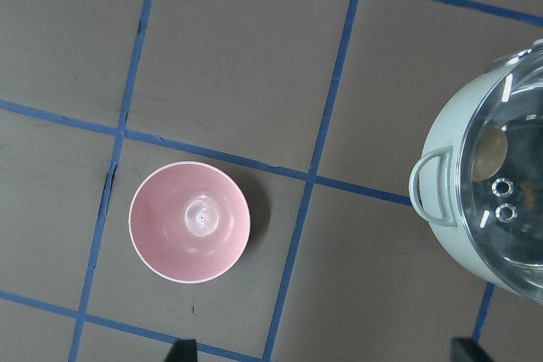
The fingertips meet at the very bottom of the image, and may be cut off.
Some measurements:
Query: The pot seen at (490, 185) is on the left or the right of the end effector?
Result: Looks like right.
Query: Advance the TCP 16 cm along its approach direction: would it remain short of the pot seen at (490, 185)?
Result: yes
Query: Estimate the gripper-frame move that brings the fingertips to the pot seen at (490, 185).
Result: It's 20.2 cm right, 4.3 cm up and 28.5 cm forward in the gripper's frame.
